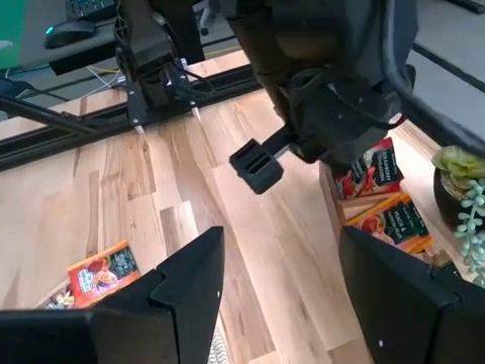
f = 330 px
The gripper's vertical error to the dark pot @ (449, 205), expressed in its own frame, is 9.1 cm down.
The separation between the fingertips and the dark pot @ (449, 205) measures 30.9 cm.
